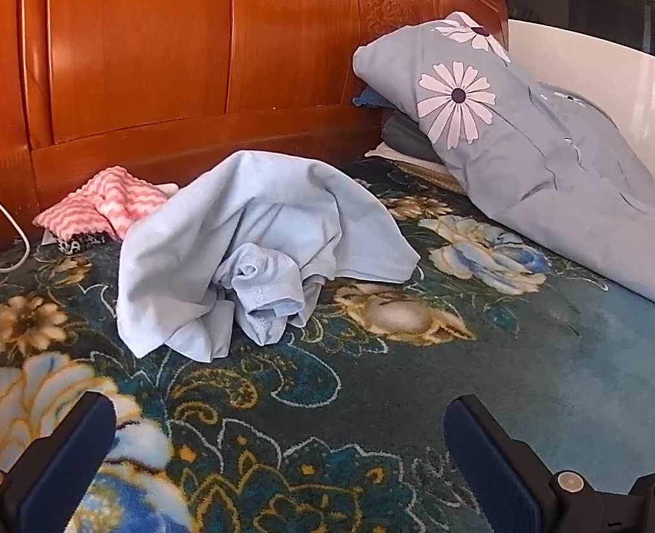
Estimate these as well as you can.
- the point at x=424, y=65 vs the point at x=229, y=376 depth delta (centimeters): 31.3
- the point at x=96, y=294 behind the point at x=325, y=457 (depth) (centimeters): 9.5
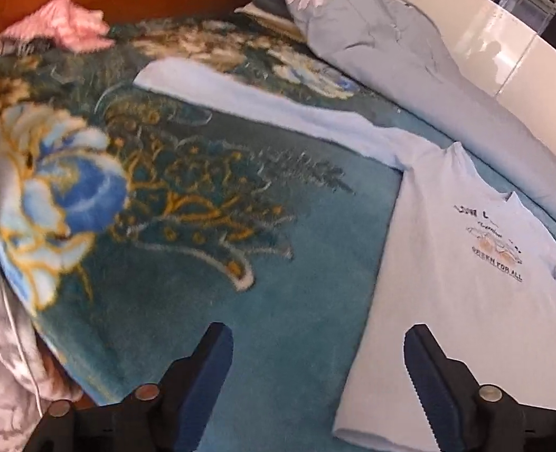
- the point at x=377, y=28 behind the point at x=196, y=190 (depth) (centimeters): 43.6
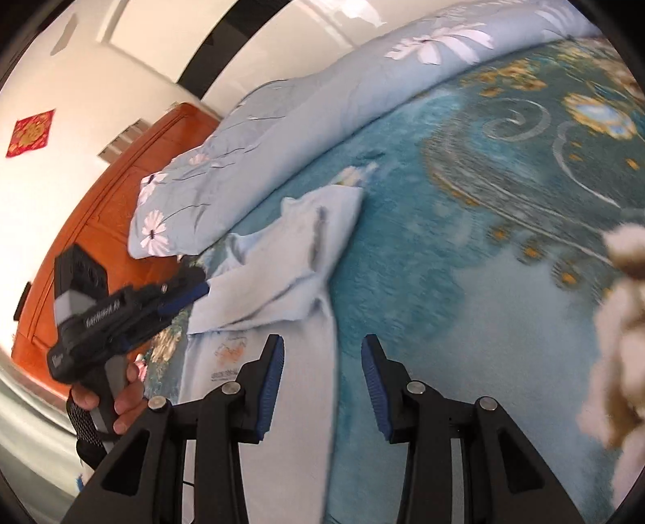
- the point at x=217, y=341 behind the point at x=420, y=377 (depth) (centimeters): 21.0
